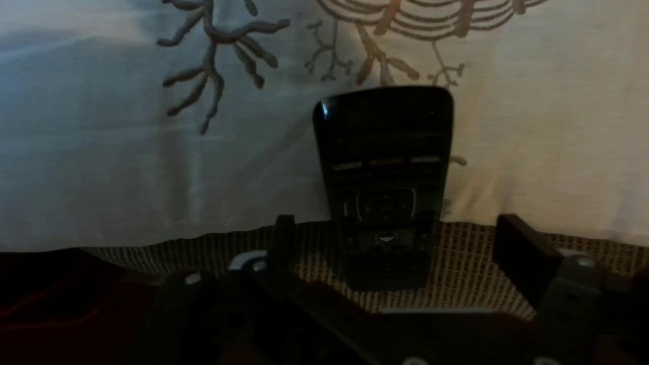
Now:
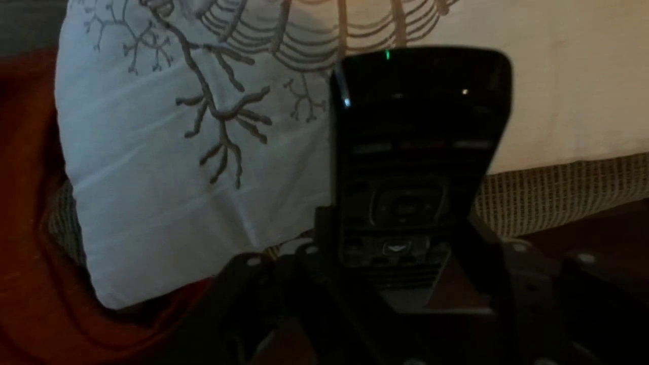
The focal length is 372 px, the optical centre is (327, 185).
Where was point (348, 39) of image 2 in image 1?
[403, 1]
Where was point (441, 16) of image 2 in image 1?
[515, 14]
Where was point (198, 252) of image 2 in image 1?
[113, 204]
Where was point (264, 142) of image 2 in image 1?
[259, 86]
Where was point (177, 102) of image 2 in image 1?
[165, 0]
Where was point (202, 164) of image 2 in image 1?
[165, 86]
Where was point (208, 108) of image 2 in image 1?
[201, 20]
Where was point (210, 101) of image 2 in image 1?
[207, 12]
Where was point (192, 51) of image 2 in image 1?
out of view
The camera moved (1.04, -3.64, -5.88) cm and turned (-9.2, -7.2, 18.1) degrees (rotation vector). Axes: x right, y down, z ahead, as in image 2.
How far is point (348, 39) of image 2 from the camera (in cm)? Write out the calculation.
Match in image 1: (403, 1)
Lens distortion: small
With the camera's turn undone = (403, 1) rotated by (9.2, 7.2, -18.1) degrees = (383, -111)
Shift in y = -111 − 39 = -150 px
Pixels from centre = -111 − 185 = -296 px
Depth = (focal length × move down − pixels from centre × move ahead) / shift = (372 × (-3.64) − (-296) × (-5.88)) / (-150) = (-1354.08 − 1740.48) / (-150) = -3094.56 / (-150) = 20.6 cm
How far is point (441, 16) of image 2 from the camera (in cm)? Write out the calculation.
Match in image 1: (515, 14)
Lens distortion: small
With the camera's turn undone = (515, 14) rotated by (9.2, 7.2, -18.1) degrees = (516, -150)
Shift in y = -150 − 16 = -166 px
Pixels from centre = -150 − 185 = -335 px
Depth = (focal length × move down − pixels from centre × move ahead) / shift = (372 × (-3.64) − (-335) × (-5.88)) / (-166) = (-1354.08 − 1969.8) / (-166) = -3323.88 / (-166) = 20.0 cm
